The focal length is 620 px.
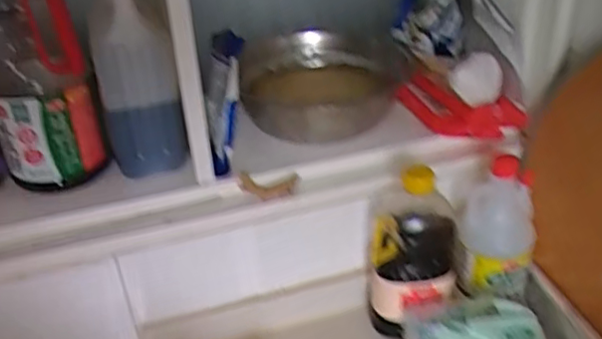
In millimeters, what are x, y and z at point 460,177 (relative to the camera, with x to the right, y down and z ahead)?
(195, 10, 754)

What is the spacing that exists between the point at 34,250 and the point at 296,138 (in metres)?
0.315

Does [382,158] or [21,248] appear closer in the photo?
[21,248]

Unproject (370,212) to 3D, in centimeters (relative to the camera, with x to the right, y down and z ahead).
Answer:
(8.3, 5.2, 74.5)

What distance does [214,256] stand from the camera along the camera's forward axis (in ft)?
2.352

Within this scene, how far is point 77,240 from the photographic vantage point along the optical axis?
66.0 centimetres

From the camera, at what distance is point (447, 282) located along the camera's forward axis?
71.7cm

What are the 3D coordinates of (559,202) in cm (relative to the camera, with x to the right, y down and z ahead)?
(30.9, 4.0, 73.5)

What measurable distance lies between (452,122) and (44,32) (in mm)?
491

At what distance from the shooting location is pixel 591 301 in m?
0.698

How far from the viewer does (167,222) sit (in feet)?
2.250

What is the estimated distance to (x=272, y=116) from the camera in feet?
2.442

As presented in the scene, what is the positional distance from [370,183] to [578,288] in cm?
26.7

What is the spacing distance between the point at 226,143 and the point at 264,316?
0.223 m

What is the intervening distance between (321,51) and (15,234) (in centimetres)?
46.8

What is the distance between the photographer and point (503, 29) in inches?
28.65

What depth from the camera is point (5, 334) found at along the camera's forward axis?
2.288ft

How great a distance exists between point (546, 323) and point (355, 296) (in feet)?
0.753

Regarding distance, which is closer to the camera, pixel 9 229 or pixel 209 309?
pixel 9 229

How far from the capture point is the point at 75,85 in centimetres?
67.8
